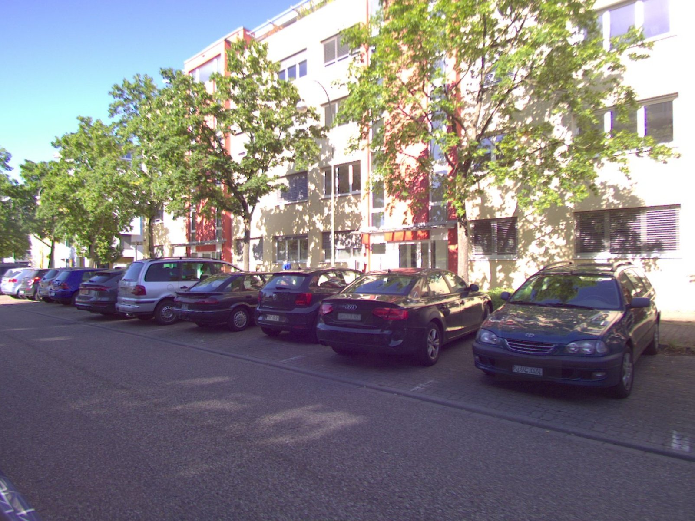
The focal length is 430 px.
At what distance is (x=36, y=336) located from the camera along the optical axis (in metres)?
9.62

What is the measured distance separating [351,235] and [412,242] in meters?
3.92

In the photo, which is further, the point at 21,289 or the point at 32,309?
the point at 21,289

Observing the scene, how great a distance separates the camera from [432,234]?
61.0 feet

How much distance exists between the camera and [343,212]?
72.6 feet

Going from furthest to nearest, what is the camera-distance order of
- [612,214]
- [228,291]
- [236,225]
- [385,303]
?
[236,225]
[612,214]
[228,291]
[385,303]

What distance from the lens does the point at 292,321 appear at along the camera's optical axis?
8110 mm

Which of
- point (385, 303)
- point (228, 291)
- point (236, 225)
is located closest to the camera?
point (385, 303)

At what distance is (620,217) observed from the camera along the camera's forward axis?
17440mm

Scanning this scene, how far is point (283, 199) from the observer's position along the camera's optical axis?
88.2 ft

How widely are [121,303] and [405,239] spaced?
1186 centimetres

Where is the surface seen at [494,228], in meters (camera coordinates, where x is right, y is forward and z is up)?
(6.89, 20.58, 1.45)

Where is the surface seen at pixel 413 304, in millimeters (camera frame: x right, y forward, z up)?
(920, 6130, -595)

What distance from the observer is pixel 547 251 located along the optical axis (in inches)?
631

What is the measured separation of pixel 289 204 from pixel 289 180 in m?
1.30

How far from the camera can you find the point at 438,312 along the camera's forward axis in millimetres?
6671

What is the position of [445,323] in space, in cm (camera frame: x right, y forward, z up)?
(151, 673, -95)

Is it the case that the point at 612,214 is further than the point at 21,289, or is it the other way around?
the point at 21,289

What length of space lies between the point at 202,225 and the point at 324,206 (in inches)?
434

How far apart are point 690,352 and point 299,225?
19317 mm

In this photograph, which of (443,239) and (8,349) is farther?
(443,239)

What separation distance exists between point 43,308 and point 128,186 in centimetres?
833

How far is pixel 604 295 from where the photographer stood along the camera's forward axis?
7342mm
